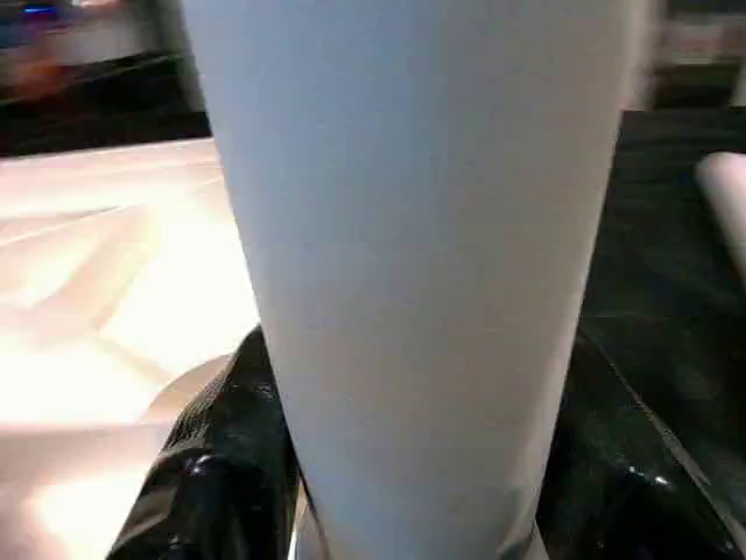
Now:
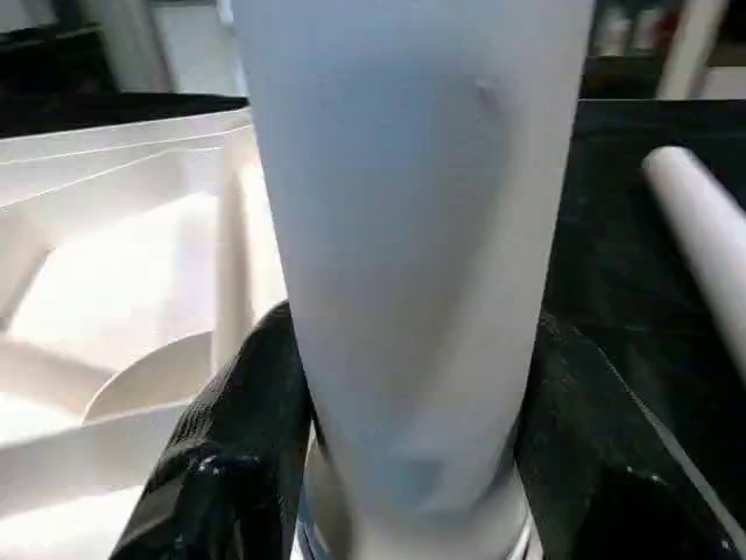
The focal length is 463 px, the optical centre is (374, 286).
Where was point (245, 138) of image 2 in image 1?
hidden
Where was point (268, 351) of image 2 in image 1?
on the gripper
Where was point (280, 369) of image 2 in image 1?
on the gripper
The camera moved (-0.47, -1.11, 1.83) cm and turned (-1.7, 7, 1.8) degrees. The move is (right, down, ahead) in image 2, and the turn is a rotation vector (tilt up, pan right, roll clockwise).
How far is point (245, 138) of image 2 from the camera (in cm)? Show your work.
Same point in image 1: hidden, so can't triangulate
Depth by eye ≈ 37.1 cm
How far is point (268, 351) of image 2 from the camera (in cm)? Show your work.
Same point in image 1: it moves with the camera, so can't triangulate
Depth by eye ≈ 7.3 cm
